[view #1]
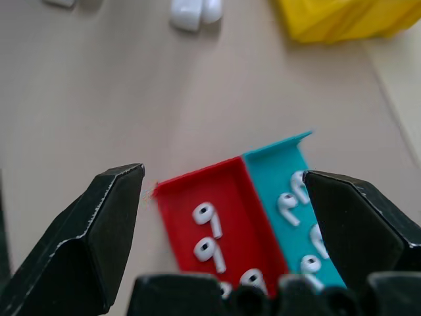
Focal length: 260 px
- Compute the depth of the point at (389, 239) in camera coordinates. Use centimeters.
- About 6.1 centimeters.
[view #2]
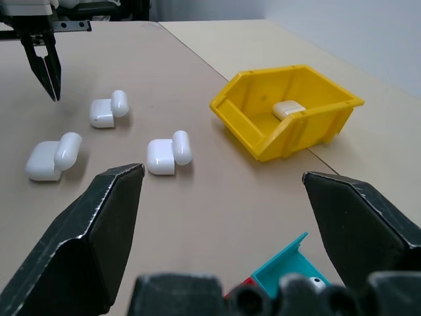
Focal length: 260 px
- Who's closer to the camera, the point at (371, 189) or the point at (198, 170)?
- The point at (371, 189).
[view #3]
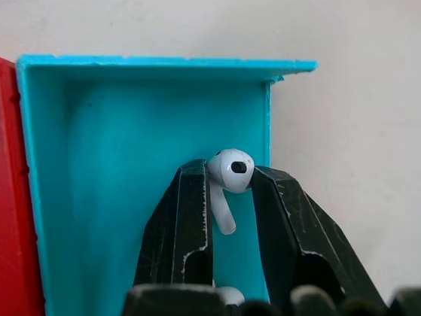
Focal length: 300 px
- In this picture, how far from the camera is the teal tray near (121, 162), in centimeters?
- About 10.2 centimeters.
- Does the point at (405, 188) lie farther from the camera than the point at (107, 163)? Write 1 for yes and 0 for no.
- 1
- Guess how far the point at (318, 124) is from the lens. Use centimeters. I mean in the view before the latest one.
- About 32.2 centimeters.
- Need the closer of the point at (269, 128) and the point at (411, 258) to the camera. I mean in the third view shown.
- The point at (269, 128).
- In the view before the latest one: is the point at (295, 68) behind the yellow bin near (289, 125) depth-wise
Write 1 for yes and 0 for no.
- 1
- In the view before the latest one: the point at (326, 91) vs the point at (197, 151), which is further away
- The point at (326, 91).
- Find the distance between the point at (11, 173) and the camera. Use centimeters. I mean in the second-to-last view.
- About 25.6 centimeters.
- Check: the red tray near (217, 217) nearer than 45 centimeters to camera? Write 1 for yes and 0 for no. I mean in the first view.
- 1
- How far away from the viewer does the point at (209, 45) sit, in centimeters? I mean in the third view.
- About 11.4 centimeters.
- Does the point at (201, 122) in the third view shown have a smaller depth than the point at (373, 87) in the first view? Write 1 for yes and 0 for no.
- 1
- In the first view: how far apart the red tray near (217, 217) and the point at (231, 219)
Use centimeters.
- About 1.2 centimeters.
